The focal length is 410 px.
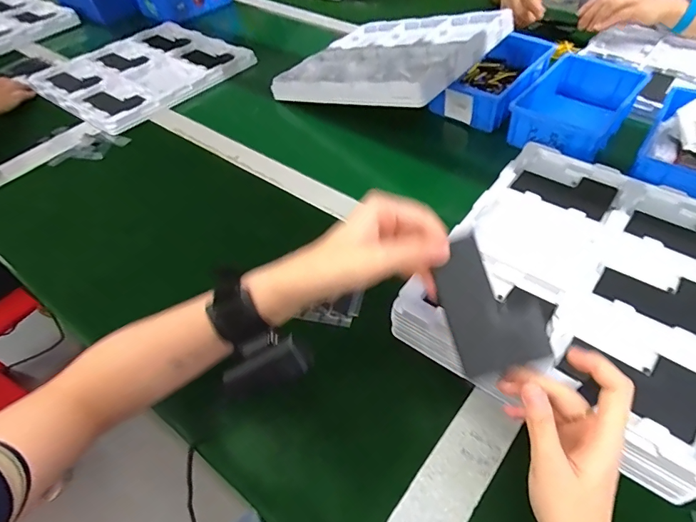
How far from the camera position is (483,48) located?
615 millimetres

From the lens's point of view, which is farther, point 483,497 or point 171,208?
point 171,208

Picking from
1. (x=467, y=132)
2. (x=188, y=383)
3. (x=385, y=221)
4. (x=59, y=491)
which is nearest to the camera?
(x=385, y=221)

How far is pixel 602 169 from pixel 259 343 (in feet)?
1.464

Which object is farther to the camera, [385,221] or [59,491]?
[59,491]

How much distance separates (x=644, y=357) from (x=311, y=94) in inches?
23.49

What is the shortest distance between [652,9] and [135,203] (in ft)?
3.110

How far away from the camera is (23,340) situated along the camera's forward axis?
4.367 feet

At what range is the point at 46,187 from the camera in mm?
686

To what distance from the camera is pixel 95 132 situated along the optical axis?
29.85 inches

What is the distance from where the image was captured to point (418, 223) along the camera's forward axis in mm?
298

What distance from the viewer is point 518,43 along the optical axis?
691 millimetres

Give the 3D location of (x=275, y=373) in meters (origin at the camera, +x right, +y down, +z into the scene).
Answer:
(-0.055, 0.088, 0.317)

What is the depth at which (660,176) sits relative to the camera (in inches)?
18.59

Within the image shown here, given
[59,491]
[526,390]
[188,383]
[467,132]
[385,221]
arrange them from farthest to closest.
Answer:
[59,491] > [467,132] > [188,383] > [385,221] > [526,390]

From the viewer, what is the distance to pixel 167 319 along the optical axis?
1.077ft

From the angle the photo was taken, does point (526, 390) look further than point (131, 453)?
No

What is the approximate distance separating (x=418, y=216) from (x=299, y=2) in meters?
1.051

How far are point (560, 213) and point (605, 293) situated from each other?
4.39 inches

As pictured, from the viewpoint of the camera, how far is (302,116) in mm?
738

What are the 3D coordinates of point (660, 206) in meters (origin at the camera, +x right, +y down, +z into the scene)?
(0.350, -0.060, 0.435)

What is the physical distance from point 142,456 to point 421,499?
3.433ft

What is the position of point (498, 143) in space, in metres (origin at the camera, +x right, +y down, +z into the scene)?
(0.236, -0.179, 0.633)
